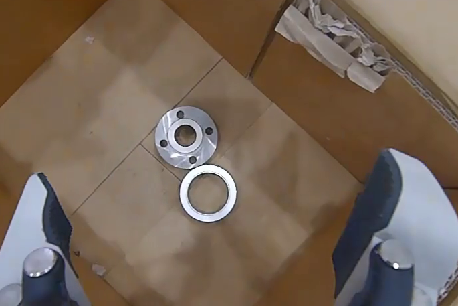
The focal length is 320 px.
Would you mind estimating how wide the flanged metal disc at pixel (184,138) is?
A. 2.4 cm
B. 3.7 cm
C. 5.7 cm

C. 5.7 cm

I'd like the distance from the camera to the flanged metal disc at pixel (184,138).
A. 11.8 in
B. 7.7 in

A. 11.8 in

